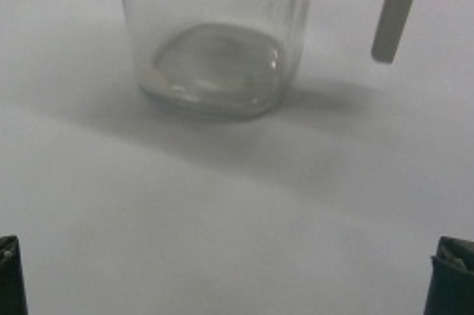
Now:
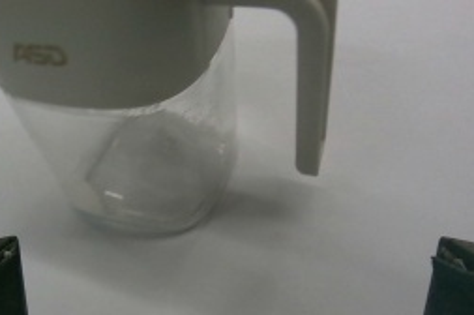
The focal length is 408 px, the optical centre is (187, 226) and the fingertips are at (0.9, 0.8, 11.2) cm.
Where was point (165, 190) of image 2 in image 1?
[234, 80]
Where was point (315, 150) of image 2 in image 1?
[398, 35]
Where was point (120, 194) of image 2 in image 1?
[189, 81]
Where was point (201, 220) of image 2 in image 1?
[270, 108]
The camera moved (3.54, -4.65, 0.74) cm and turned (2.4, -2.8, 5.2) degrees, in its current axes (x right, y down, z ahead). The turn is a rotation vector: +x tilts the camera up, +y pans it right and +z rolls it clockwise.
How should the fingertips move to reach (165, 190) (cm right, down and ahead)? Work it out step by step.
Match in image 1: (234, 80)
Lens distortion: small
Without the rotation = (234, 80) rotated by (-2.4, 2.8, -5.2) degrees = (241, 94)
Disparity in y = 94 − 190 = -96 px
Pixels from centre = 94 − 226 = -132 px
Depth = (focal length × move down − pixels from centre × move ahead) / disparity = (408 × (-4.65) − (-132) × 0.74) / (-96) = (-1897.2 − (-97.68)) / (-96) = -1799.52 / (-96) = 18.7 cm
Right of the camera = (x − centre x) × depth / focal length = (165 − 187) × 18.7 / 408 = -1.0 cm
Down from the camera = (y − centre y) × depth / focal length = (190 − 226) × 18.7 / 408 = -1.6 cm
Offset = (right, down, depth) − fingertips = (-1.0, -1.6, 18.7) − (0.9, 0.8, 11.2) = (-1.9, -2.4, 7.5) cm
Between the fingers? no
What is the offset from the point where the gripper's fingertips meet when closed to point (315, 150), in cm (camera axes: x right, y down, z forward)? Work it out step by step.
Match in image 1: (398, 35)
Lens distortion: small
Without the rotation = (398, 35) rotated by (-2.4, 2.8, -5.2) degrees = (402, 32)
Disparity in y = 32 − 150 = -118 px
Pixels from centre = 32 − 226 = -194 px
Depth = (focal length × move down − pixels from centre × move ahead) / disparity = (408 × (-4.65) − (-194) × 0.74) / (-118) = (-1897.2 − (-143.56)) / (-118) = -1753.64 / (-118) = 14.9 cm
Right of the camera = (x − centre x) × depth / focal length = (315 − 187) × 14.9 / 408 = 4.7 cm
Down from the camera = (y − centre y) × depth / focal length = (150 − 226) × 14.9 / 408 = -2.8 cm
Offset = (right, down, depth) − fingertips = (4.7, -2.8, 14.9) − (0.9, 0.8, 11.2) = (3.8, -3.6, 3.7) cm
Between the fingers? no
